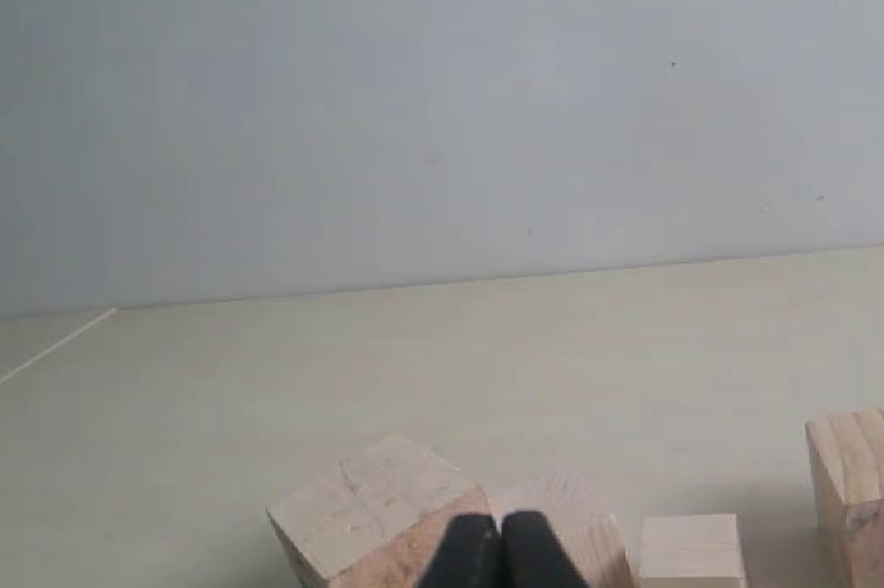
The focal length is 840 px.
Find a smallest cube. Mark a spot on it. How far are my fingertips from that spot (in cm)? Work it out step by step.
Where the fingertips would meet: at (496, 578), depth ≈ 12.0 cm
Smallest cube: at (694, 587), depth ≈ 34.7 cm
Forward = object depth - fingertip depth = 34.7 - 12.0 = 22.7 cm
Right of the fingertips ≈ 8.5 cm
Down from the fingertips ≈ 6.7 cm
Total distance = sqrt(forward^2 + right^2 + down^2) = sqrt(22.7^2 + 8.5^2 + 6.7^2) = 25.1 cm
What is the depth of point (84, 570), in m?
0.554
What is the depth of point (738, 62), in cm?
59.5
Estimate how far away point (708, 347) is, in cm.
57.6
